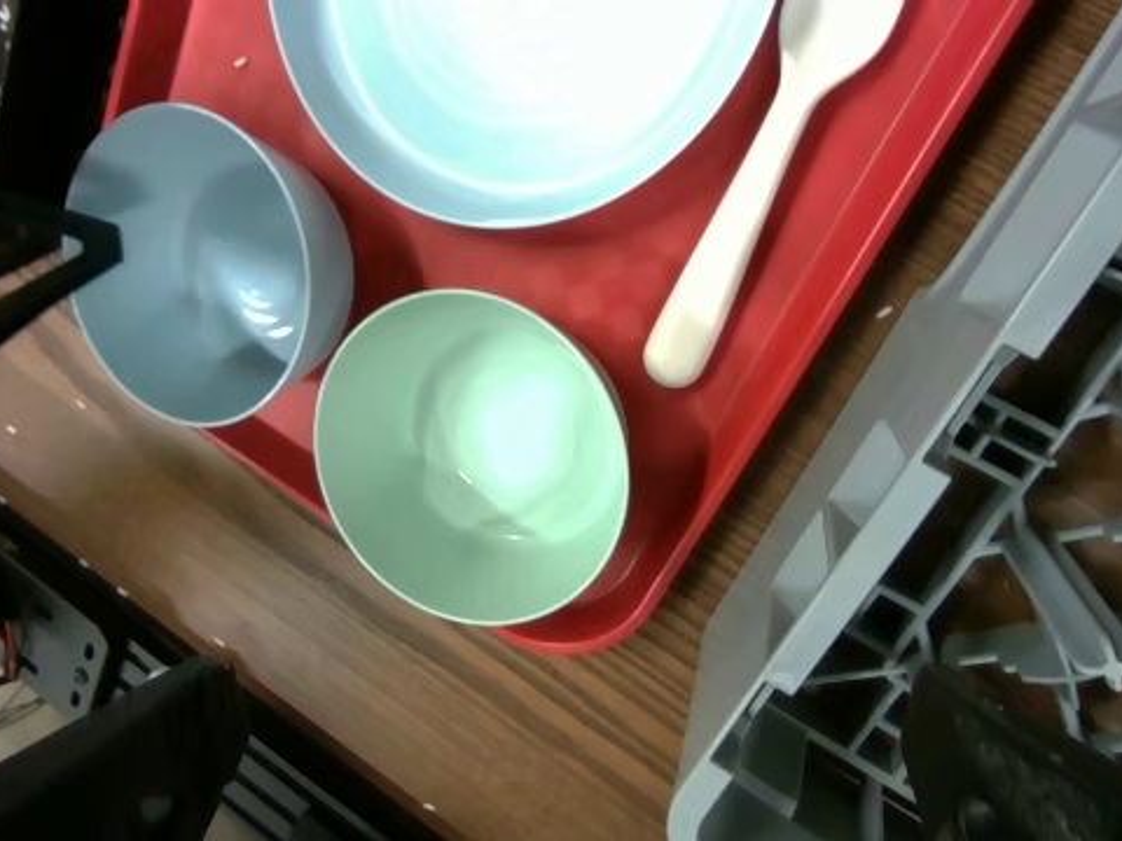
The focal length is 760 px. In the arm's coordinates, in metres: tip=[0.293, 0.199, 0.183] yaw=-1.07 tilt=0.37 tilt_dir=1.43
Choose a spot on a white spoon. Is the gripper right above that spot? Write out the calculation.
White spoon: pixel (749, 213)
Going straight down, the gripper lands at: (724, 410)
Gap right in the picture ≈ 0.006 m
Gap up in the picture ≈ 0.067 m
Picture right, in the arm's axes = (cos(yaw), sin(yaw)) = (cos(-1.07), sin(-1.07)) = (0.480, -0.877)
Picture up, in the arm's axes = (-sin(yaw), cos(yaw)) = (0.877, 0.480)
Move = gap right * picture right + gap up * picture up = 0.006 * (0.480, -0.877) + 0.067 * (0.877, 0.480) = (0.062, 0.027) m
Target = tip + move = (0.293, 0.199) + (0.062, 0.027) = (0.355, 0.226) m
Length of the move = sqrt(0.062^2 + 0.027^2) = 0.068 m
Lined up (within 0.02 m)? 0.068 >= 0.02, so no
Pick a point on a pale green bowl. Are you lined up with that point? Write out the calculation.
Pale green bowl: pixel (475, 456)
Going straight down, the gripper lands at: (724, 410)
Gap right in the picture ≈ -0.098 m
Gap up in the picture ≈ -0.026 m
Picture right, in the arm's axes = (cos(yaw), sin(yaw)) = (cos(-1.07), sin(-1.07)) = (0.480, -0.877)
Picture up, in the arm's axes = (-sin(yaw), cos(yaw)) = (0.877, 0.480)
Move = gap right * picture right + gap up * picture up = -0.098 * (0.480, -0.877) + (-0.026) * (0.877, 0.480) = (-0.070, 0.073) m
Target = tip + move = (0.293, 0.199) + (-0.070, 0.073) = (0.223, 0.272) m
Length of the move = sqrt((-0.070)^2 + 0.073^2) = 0.101 m
Lined up (within 0.02 m)? 0.101 >= 0.02, so no
